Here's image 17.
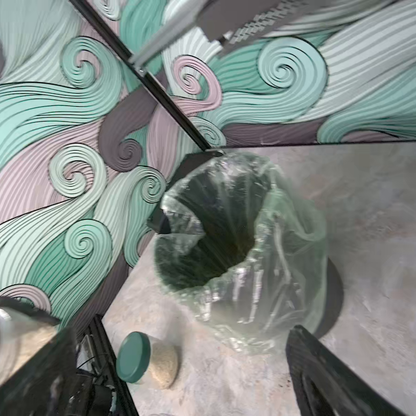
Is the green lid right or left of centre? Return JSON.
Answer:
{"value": "left"}
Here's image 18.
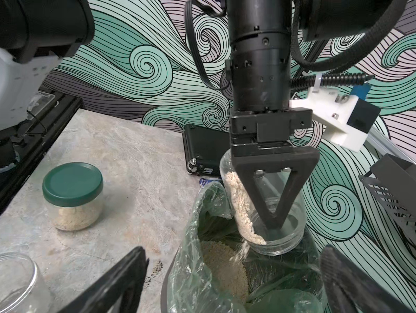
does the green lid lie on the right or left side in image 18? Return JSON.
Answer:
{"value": "left"}
